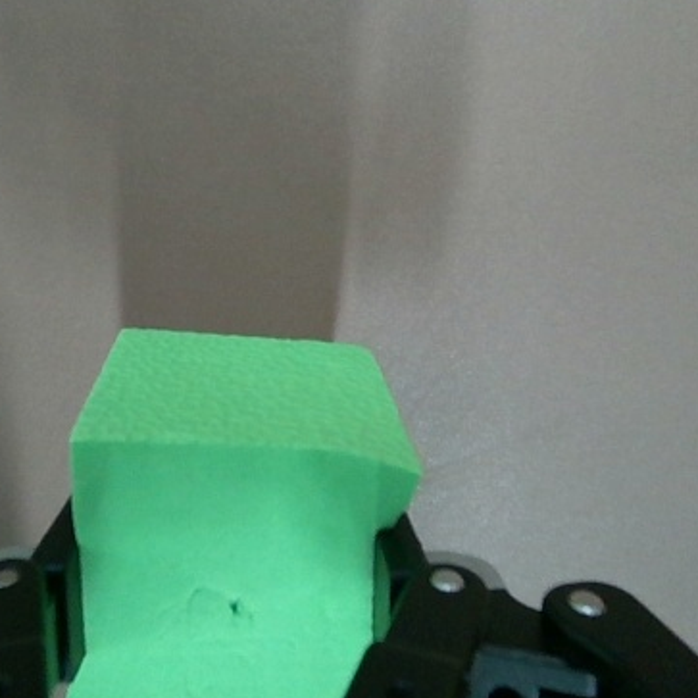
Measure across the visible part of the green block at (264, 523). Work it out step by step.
Physical size ≈ 5.4 cm
Edge pixels: (76, 519), (387, 526)
Size in pixels = sqrt((387 - 76)^2 + (526 - 519)^2) = 311 px
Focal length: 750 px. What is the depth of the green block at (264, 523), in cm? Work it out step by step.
Depth = focal length * physical size / size in pixels = 750 * 5.4 / 311 = 13.0 cm
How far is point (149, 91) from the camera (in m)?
0.211
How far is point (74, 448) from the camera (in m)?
0.123
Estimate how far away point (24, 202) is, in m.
0.221
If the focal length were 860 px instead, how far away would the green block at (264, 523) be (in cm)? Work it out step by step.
Depth = focal length * physical size / size in pixels = 860 * 5.4 / 311 = 14.9 cm
